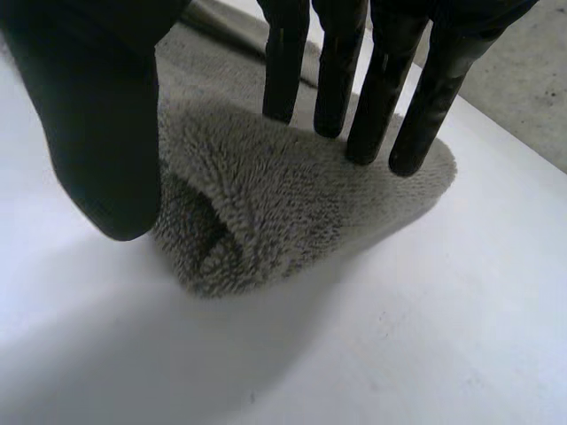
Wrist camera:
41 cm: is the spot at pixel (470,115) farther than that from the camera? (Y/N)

Y

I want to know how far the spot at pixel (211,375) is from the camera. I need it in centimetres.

16.8

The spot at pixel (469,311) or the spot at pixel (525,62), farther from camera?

spot at pixel (525,62)

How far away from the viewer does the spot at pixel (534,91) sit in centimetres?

55.5

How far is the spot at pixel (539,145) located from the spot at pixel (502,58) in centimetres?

15.5

